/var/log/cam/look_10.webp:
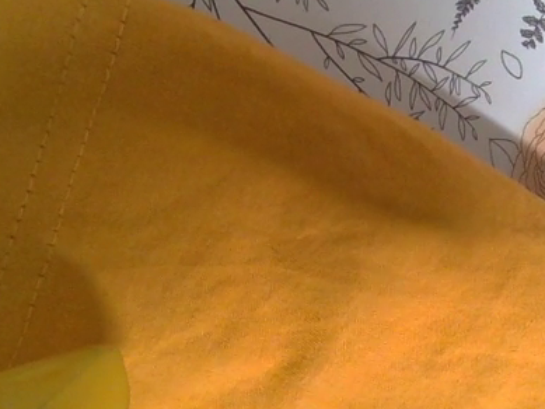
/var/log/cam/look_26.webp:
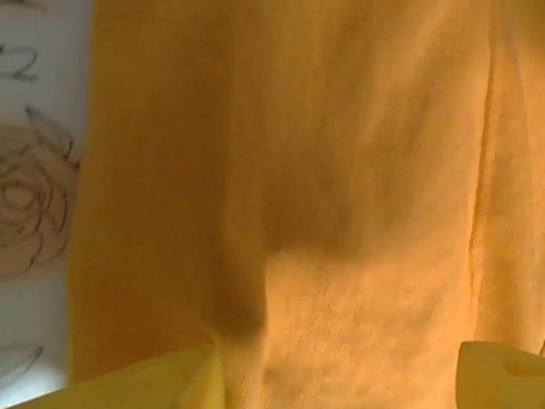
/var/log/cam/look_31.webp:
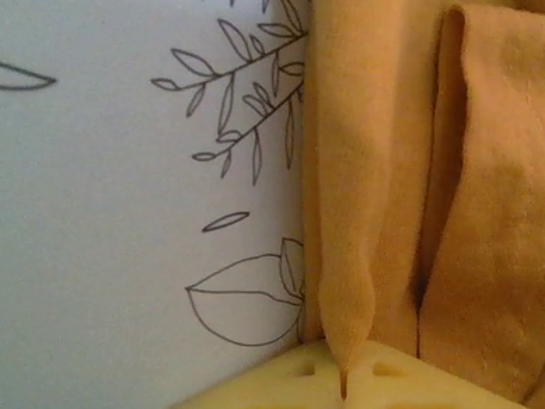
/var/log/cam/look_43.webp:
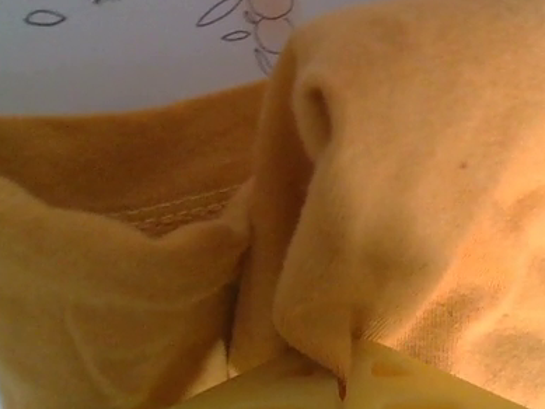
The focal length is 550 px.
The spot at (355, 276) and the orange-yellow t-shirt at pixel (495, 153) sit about 32 millimetres from each other.
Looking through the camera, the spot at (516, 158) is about 91 millimetres away.
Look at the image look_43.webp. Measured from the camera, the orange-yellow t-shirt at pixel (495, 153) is 88 millimetres away.
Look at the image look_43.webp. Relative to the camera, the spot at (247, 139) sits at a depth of 104 millimetres.
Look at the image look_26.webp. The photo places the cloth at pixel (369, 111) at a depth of 121 millimetres.
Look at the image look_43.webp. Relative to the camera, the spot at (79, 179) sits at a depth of 94 millimetres.
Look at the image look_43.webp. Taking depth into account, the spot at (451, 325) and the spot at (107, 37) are 80 millimetres apart.
